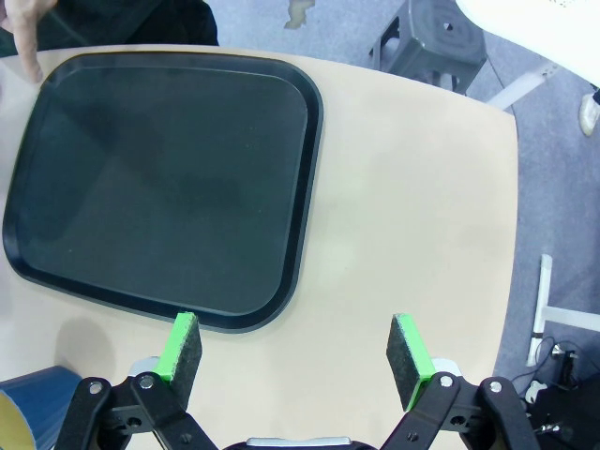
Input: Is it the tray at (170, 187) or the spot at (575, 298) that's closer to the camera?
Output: tray at (170, 187)
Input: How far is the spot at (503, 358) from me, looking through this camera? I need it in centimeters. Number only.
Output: 115.6
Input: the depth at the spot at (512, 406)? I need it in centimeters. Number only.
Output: 7.9
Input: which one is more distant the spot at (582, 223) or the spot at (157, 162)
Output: spot at (582, 223)
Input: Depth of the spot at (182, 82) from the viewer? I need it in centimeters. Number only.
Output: 31.3
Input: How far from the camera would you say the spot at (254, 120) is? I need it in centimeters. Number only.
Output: 31.5
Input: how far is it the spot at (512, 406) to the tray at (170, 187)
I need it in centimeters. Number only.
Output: 31.2
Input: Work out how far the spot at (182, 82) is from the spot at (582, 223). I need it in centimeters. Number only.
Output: 172.6
